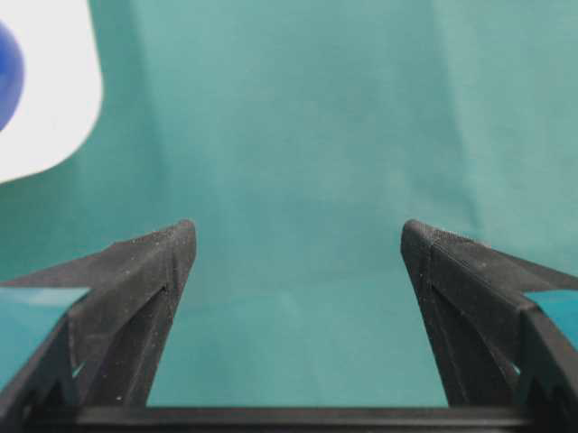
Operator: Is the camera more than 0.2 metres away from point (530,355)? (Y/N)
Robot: N
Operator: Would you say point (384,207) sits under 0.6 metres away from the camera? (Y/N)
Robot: Y
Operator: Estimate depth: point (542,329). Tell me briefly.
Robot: Along the camera's viewing axis, point (542,329) is 0.090 metres out.
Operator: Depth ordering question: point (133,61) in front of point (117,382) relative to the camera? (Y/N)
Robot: N
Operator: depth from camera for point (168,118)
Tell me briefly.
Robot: Point (168,118) appears at a camera distance of 0.272 metres.
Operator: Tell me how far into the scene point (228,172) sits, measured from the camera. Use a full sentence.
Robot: The distance from the camera to point (228,172) comes out to 0.267 metres.
